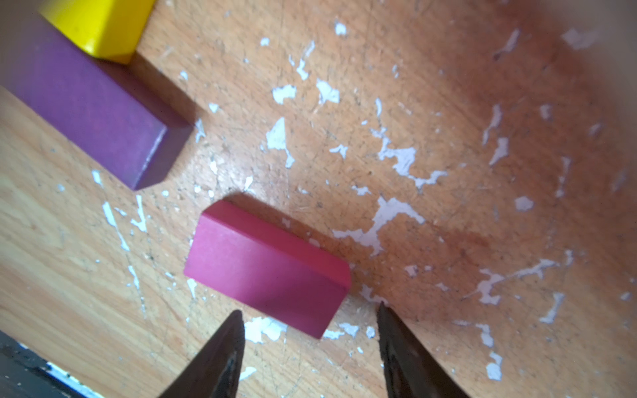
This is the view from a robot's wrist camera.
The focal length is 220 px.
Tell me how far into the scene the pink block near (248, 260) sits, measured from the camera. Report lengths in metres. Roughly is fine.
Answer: 0.08 m
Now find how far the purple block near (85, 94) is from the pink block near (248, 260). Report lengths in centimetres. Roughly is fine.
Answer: 8 cm
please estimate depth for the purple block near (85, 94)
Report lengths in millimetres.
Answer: 75 mm
